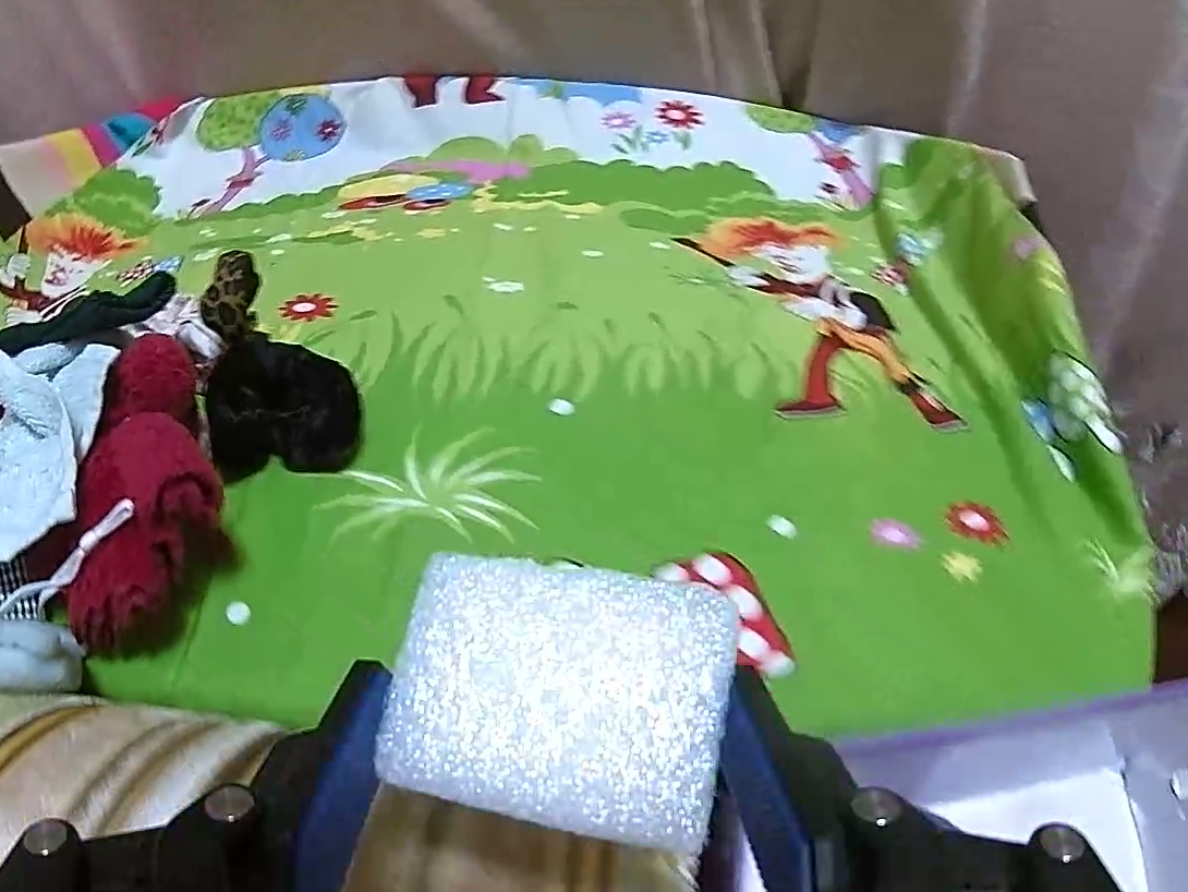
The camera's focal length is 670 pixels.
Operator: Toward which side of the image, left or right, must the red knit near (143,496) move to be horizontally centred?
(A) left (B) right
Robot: B
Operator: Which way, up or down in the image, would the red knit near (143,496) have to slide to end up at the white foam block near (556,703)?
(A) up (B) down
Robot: B
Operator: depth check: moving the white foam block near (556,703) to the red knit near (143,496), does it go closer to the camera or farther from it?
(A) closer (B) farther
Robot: B
